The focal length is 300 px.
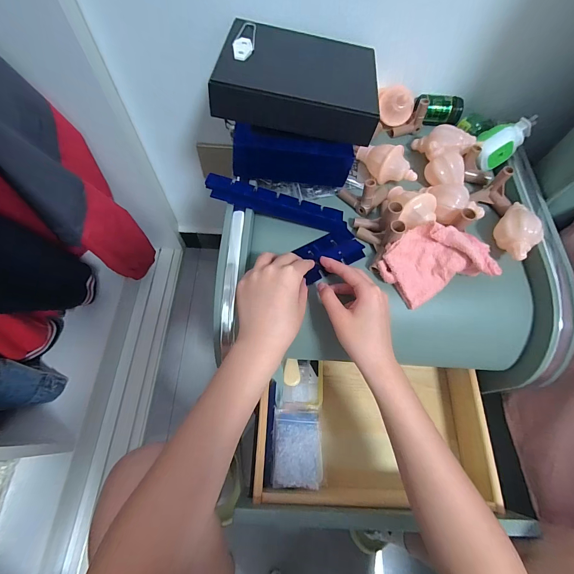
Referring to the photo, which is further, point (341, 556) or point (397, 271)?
point (341, 556)

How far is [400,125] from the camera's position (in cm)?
49.2

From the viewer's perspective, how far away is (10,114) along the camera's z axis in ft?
1.44

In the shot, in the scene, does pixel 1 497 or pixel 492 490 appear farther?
pixel 1 497

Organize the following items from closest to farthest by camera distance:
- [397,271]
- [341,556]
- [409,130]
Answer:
1. [397,271]
2. [409,130]
3. [341,556]

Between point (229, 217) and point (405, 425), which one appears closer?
point (405, 425)

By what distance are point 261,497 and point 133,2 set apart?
0.73m

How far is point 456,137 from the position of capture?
0.43 m

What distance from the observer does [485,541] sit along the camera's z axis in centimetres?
25.1

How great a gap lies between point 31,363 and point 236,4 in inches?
32.65

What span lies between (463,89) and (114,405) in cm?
96.5

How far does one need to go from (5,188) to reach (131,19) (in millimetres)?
341

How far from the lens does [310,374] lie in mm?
497

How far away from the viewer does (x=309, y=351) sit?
508 millimetres

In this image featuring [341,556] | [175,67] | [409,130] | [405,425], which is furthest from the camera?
[341,556]

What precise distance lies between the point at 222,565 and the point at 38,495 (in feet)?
1.62

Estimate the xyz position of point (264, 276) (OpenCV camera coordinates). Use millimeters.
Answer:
(-23, -11, 301)

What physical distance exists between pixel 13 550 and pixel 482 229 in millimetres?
968

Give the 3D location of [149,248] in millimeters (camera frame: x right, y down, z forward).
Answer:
(-350, -98, 763)

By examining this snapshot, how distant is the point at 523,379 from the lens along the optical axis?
1.322 feet

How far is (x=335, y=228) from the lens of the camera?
1.338 ft

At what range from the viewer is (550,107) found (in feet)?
1.43

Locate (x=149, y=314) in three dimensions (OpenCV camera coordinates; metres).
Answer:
(-0.374, 0.075, 0.812)
